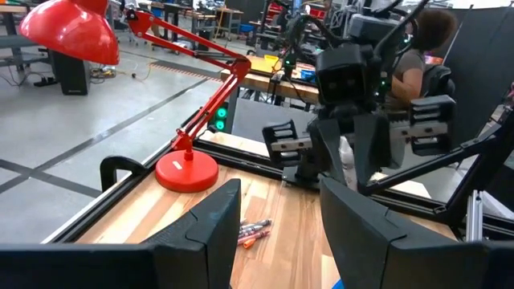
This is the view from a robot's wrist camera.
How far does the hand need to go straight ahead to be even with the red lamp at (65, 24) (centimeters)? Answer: For the fingertips to be even with the red lamp at (65, 24), the arm must advance 28.6 centimeters.
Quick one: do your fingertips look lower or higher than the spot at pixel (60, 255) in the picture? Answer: The fingertips are higher in the picture.
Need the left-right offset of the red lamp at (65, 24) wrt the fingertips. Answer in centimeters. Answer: Lining my fingers up with the red lamp at (65, 24) takes a sideways move of 27.2 centimeters left.
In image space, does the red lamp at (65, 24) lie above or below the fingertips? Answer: The red lamp at (65, 24) appears above the fingertips in the image.
